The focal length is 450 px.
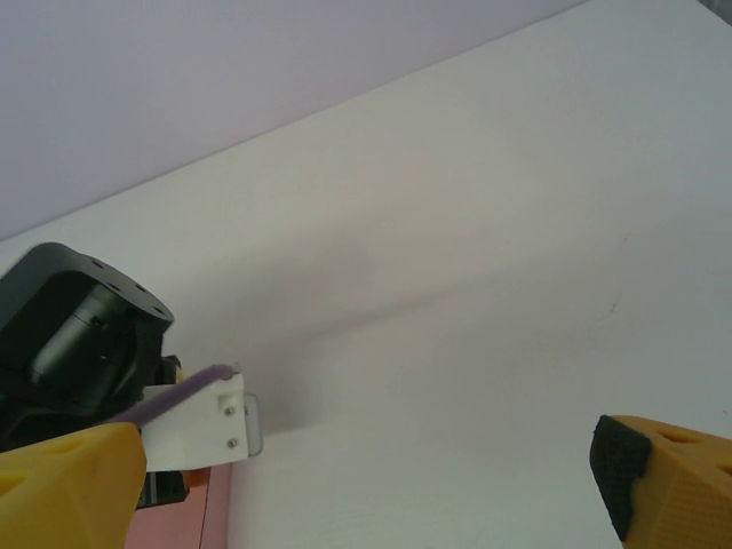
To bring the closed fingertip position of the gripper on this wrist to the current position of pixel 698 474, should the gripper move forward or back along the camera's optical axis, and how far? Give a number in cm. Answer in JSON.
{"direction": "back", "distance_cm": 2.7}

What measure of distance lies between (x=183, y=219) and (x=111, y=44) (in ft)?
0.729

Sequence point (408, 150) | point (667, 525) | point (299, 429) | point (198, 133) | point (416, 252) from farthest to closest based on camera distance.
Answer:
1. point (198, 133)
2. point (408, 150)
3. point (416, 252)
4. point (299, 429)
5. point (667, 525)

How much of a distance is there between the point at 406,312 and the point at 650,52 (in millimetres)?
377

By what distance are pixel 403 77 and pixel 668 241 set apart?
0.386 meters

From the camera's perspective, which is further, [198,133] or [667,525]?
[198,133]

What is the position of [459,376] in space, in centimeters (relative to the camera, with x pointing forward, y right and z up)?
(32.6, 6.6, -7.5)

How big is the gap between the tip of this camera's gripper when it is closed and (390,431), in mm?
238

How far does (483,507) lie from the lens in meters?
0.273

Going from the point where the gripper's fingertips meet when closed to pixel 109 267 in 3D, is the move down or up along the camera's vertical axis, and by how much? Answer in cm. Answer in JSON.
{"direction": "up", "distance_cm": 3.9}

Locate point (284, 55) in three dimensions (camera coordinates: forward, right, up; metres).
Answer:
(0.558, -0.105, 0.274)

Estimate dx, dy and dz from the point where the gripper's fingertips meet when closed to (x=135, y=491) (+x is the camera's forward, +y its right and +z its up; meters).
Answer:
(-0.002, -0.049, -0.009)

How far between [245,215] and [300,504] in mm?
325

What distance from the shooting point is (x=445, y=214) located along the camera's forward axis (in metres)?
0.420

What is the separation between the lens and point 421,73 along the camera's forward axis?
572mm

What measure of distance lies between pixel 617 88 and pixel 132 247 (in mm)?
580

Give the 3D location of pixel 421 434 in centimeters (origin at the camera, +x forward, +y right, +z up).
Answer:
(31.0, 3.7, -11.2)

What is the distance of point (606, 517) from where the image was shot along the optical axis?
9.83 inches

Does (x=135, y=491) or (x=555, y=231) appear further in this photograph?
(x=555, y=231)

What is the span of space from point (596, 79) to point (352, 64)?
29.0 cm

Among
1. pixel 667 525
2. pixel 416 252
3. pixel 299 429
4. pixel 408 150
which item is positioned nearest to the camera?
pixel 667 525

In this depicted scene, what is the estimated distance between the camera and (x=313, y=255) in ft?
1.461

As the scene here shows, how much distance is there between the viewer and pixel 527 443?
0.935 ft

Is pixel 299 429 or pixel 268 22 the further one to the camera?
pixel 268 22

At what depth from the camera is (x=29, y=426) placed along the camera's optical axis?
7.09 inches

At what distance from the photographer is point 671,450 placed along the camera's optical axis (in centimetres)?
7.4

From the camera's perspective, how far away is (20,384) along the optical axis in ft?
0.558
